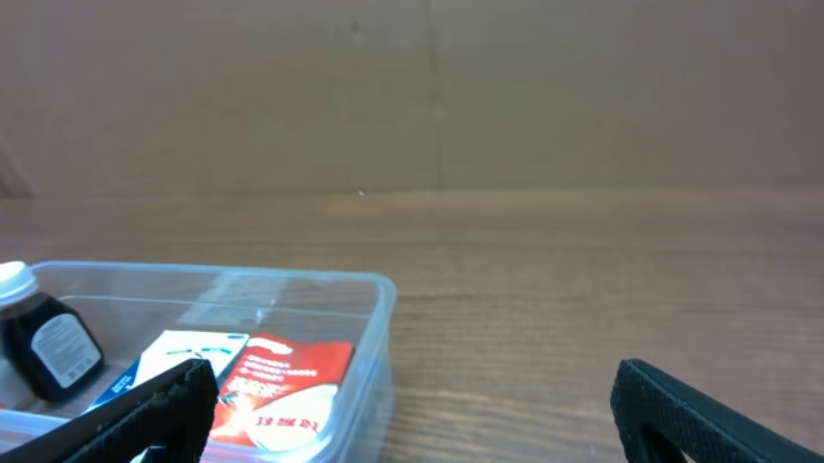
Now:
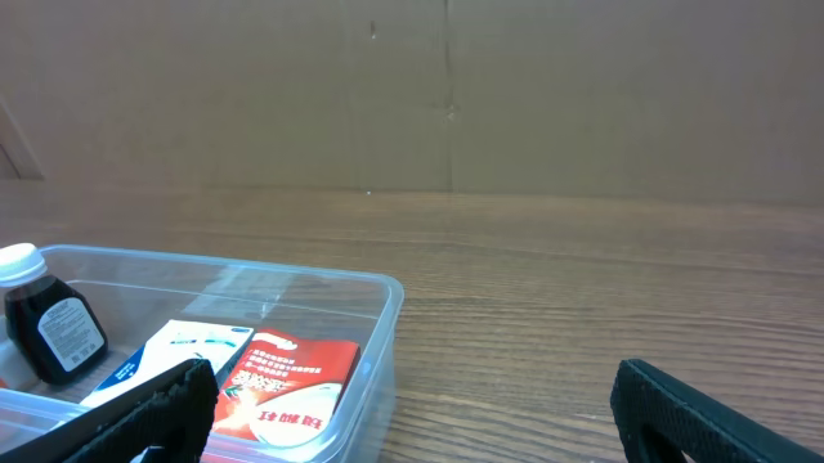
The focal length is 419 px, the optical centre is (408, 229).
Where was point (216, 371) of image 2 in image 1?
[215, 373]
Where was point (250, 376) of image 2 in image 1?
[245, 382]
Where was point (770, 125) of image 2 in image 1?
[757, 107]
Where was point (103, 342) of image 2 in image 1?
[99, 357]
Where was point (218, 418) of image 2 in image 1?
[215, 425]
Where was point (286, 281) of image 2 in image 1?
[280, 285]
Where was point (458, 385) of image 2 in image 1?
[457, 381]
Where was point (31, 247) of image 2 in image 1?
[21, 265]
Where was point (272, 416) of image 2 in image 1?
[269, 420]
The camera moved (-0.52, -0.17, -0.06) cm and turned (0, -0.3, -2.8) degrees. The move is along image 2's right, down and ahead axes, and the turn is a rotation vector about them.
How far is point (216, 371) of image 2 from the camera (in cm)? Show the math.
Match in image 1: (215, 373)
Lens distortion: small
With the camera's turn undone = (215, 373) rotated by (0, 0.3, 2.8) degrees = (211, 363)
Shift in y = 363 - 371 = -8 px, too small to triangulate
Depth by eye ≈ 28.5 cm
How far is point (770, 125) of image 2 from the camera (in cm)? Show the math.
Match in image 1: (757, 107)
Lens distortion: small
With the camera's turn undone = (757, 107) rotated by (0, 0.3, 2.8) degrees = (766, 124)
Shift in x = 766 - 770 = -4 px, too small to triangulate
Depth by eye ≈ 50.0 cm
